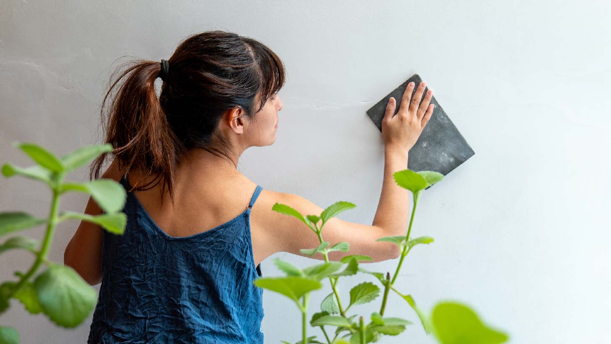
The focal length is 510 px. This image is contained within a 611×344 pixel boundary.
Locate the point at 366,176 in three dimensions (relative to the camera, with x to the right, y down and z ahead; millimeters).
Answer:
(166, 13, 1368)

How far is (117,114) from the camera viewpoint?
1.14 m

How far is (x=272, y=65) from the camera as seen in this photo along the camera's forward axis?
3.85ft

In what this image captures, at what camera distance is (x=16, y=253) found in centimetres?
148

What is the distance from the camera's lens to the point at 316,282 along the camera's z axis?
335mm

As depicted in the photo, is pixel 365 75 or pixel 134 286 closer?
pixel 134 286

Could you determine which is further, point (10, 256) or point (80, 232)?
point (10, 256)

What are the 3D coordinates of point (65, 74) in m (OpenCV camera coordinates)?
(-0.67, -0.27, 1.41)

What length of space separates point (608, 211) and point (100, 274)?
133 centimetres

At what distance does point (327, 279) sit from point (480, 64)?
0.70 metres

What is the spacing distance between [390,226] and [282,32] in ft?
1.94

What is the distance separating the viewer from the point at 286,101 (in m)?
1.37

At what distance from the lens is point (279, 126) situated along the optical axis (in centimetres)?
138

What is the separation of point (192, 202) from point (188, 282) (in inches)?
6.5

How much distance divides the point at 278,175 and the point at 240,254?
0.36 metres

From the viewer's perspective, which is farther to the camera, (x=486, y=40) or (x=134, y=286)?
(x=486, y=40)

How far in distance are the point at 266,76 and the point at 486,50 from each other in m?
0.59

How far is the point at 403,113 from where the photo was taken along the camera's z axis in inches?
51.7

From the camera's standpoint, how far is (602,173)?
1339 mm

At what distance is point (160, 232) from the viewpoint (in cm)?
107

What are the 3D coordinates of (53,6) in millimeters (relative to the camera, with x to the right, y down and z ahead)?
(-692, -455, 1392)
